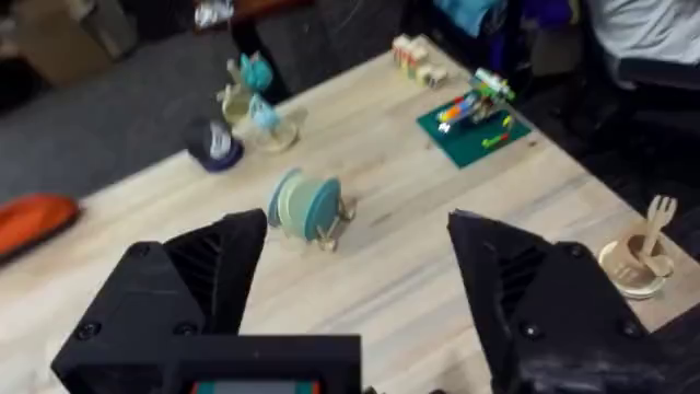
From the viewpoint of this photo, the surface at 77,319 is 72 cm away.
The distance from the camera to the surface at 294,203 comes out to 63 cm.
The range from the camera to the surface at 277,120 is 78 cm.
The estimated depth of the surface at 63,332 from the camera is 70 cm.
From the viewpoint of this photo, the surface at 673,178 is 149 cm away.
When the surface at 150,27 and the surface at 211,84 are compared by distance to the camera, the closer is the surface at 211,84.
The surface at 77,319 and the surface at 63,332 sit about 3 cm from each other.
